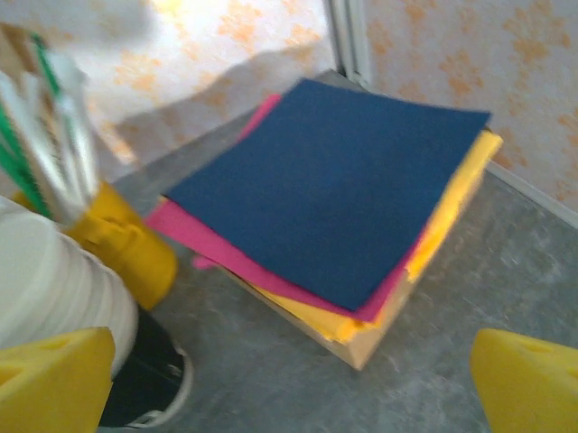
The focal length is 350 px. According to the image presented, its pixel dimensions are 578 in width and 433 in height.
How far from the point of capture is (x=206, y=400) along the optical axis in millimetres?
257

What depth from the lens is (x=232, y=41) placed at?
45.9 centimetres

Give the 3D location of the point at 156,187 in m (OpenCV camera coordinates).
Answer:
(-0.169, -0.033, 0.439)

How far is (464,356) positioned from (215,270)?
0.215m

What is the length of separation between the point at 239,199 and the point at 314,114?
0.117m

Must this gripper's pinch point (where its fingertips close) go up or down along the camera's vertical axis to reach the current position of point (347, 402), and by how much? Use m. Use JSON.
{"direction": "down", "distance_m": 0.091}

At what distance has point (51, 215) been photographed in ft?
0.916

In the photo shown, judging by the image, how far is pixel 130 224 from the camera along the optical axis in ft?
0.916

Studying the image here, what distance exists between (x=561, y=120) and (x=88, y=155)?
36.8 centimetres

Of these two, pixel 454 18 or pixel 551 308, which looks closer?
pixel 551 308

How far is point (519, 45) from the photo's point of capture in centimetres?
29.3

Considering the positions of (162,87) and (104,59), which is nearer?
(104,59)

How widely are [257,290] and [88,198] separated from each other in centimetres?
13.5

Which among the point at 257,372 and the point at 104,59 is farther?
the point at 104,59

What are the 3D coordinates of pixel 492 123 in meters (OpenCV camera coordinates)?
(0.206, -0.093, 0.361)

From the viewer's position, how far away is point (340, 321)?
0.199m

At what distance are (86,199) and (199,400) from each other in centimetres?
16.6

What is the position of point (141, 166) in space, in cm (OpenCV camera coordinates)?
(-21.4, -6.7, 49.7)

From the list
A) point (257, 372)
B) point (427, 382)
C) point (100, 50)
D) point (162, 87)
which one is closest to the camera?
point (427, 382)

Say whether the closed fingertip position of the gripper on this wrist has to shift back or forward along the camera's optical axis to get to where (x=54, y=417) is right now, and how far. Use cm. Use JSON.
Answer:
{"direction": "back", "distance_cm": 2.2}

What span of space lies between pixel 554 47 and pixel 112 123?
1.548 feet

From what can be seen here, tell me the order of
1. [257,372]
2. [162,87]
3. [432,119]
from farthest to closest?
[162,87]
[432,119]
[257,372]

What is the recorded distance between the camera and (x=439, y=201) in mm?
238

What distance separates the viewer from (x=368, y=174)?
0.269m

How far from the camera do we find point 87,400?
0.082 m

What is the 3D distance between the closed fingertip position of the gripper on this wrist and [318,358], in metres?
0.178

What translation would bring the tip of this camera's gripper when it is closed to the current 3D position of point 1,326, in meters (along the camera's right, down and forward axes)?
(-0.115, 0.009, 0.044)
